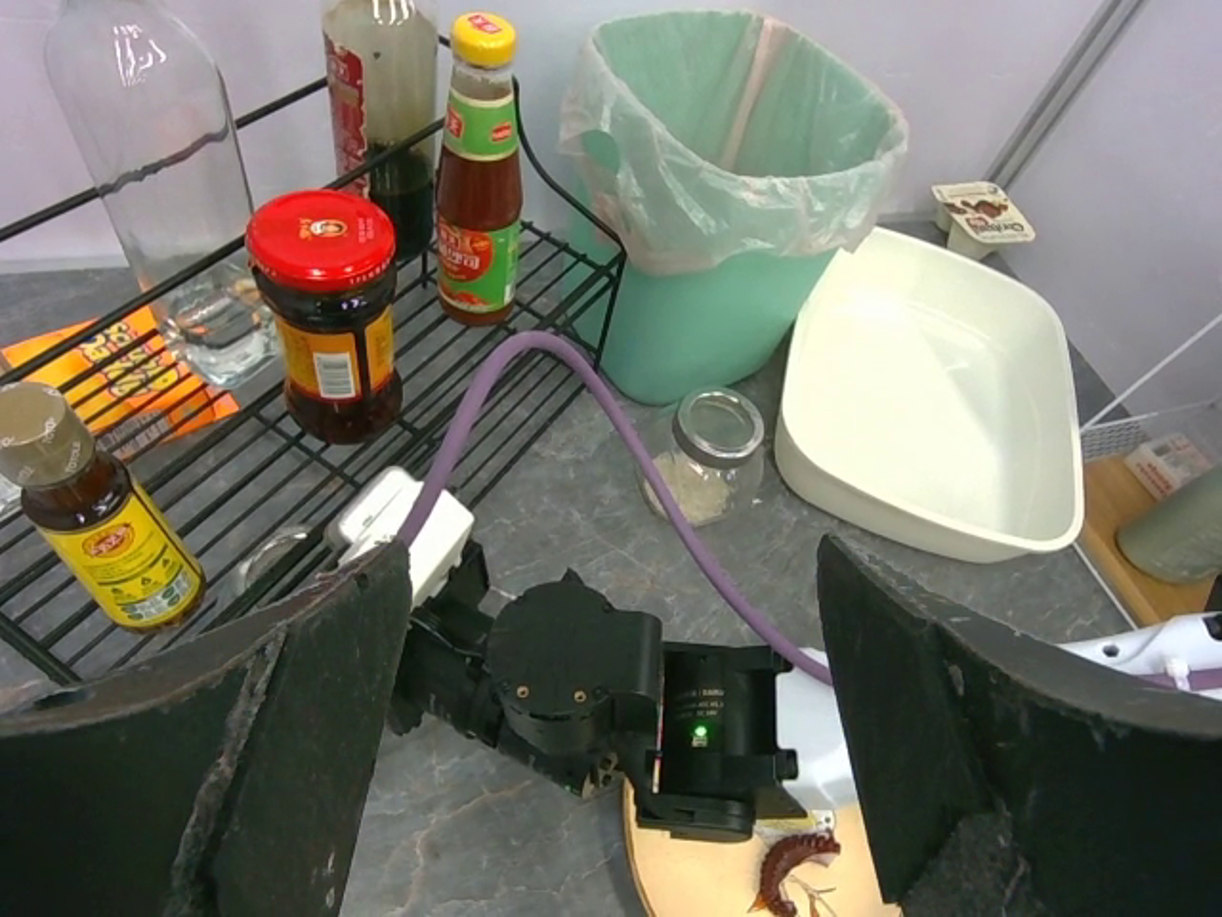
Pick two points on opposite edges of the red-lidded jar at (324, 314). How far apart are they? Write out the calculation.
Physical size ≈ 13.9 cm
Edges: (318, 191), (331, 442)
Apparent size = √((331 - 318)² + (442 - 191)²) = 251 px
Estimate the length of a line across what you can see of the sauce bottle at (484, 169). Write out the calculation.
Physical size ≈ 4.5 cm
Edges: (440, 169), (518, 169)
Apparent size = 518 - 440 = 78 px
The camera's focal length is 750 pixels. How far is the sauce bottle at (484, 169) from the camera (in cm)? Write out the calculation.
Distance from the camera = focal length × physical size / apparent size = 750 × 4.5 / 78 = 43.3 cm
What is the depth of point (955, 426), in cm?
76.2
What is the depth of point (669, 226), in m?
0.501
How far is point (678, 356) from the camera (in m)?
0.631
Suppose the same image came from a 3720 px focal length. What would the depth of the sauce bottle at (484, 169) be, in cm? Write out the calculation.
Distance from the camera = focal length × physical size / apparent size = 3720 × 4.5 / 78 = 214.6 cm
